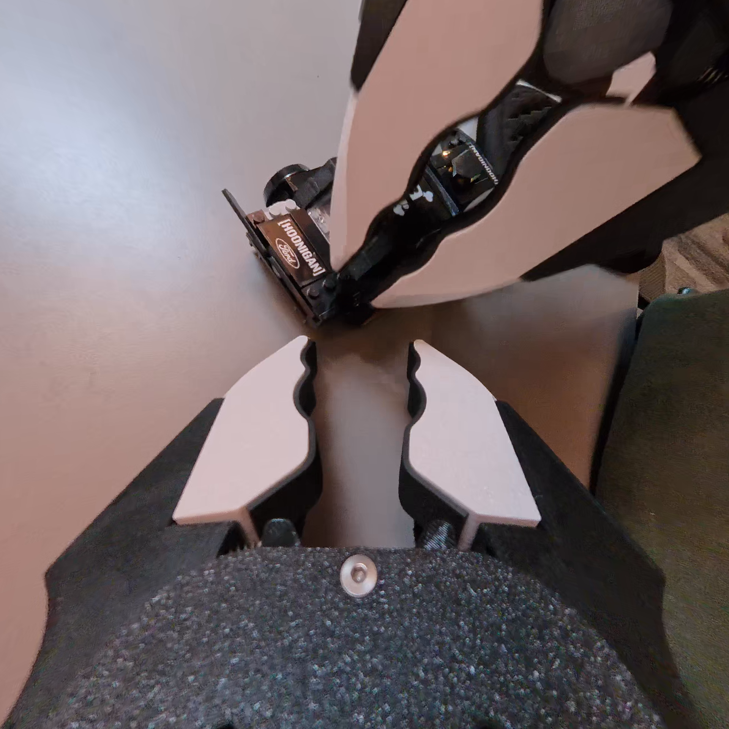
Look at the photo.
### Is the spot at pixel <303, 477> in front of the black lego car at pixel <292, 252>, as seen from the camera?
Yes

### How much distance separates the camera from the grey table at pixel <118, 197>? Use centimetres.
Roughly 13.9 cm

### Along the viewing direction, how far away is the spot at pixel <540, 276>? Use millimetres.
Roughly 89 mm

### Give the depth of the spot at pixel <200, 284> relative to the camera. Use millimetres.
Roughly 142 mm

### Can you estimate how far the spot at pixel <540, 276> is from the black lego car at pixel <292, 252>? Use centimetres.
Roughly 9.3 cm

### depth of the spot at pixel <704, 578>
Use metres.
Roughly 0.133 m

